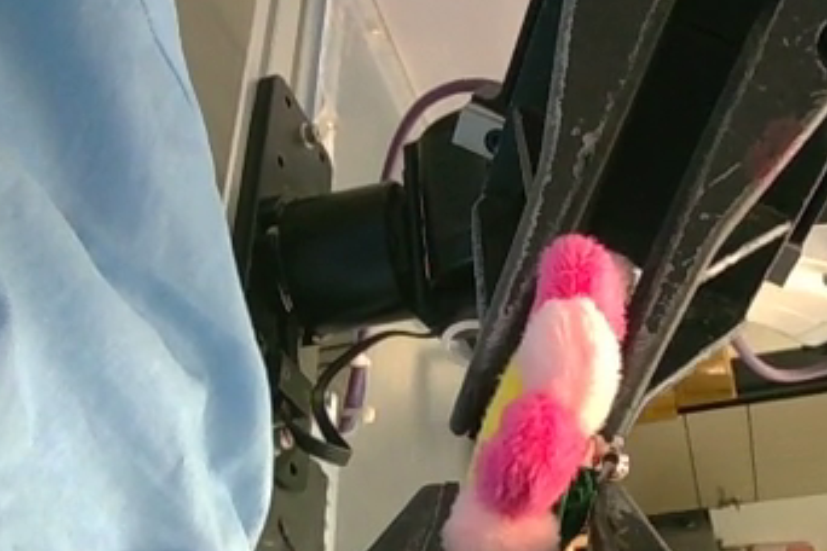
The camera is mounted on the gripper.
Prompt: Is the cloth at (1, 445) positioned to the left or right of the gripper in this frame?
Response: left

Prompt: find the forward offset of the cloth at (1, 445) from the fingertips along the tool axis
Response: 4.6 centimetres

